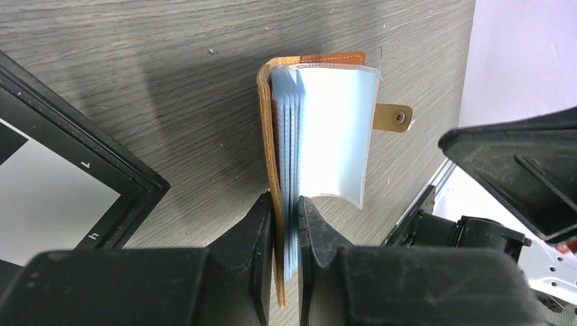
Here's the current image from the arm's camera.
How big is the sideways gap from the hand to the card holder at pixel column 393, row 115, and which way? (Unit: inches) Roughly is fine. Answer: 3 to the right
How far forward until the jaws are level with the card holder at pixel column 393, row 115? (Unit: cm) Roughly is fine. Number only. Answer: 9
